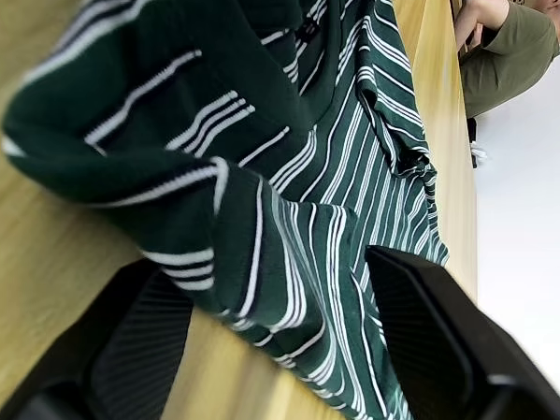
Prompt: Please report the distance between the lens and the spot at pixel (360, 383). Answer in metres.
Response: about 0.163 m

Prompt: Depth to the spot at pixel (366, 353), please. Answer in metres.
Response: about 0.168 m

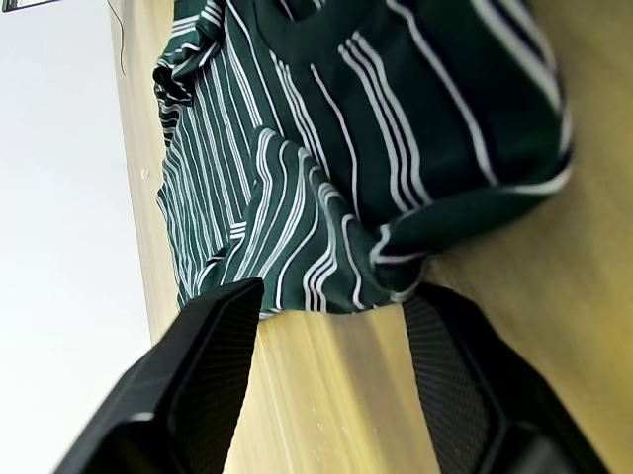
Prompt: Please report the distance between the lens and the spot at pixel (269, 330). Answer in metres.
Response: about 0.180 m

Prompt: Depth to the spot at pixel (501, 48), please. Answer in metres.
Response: about 0.062 m

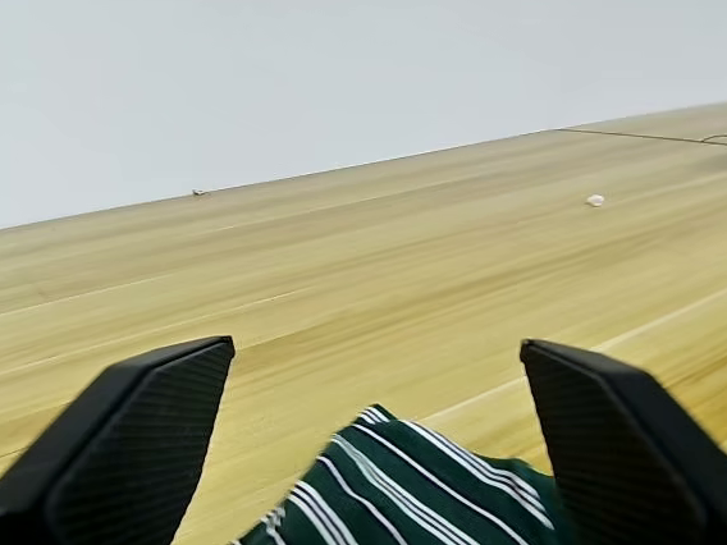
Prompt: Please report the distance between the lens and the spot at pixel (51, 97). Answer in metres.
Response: about 0.563 m

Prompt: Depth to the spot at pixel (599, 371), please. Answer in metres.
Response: about 0.066 m

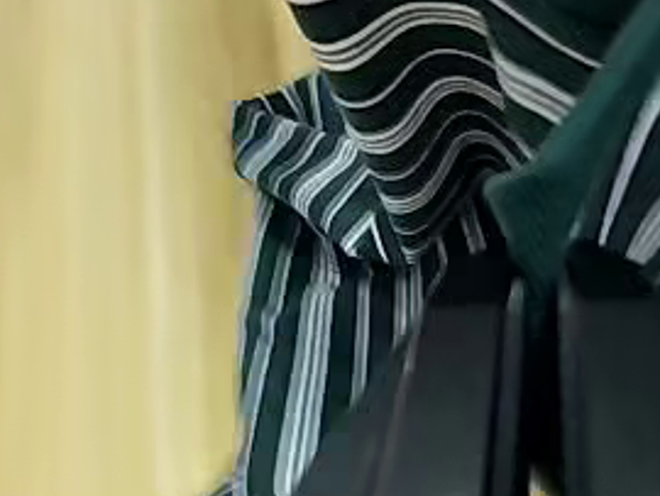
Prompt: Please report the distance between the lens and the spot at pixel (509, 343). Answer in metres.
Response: about 0.072 m

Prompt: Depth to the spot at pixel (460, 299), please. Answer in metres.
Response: about 0.081 m

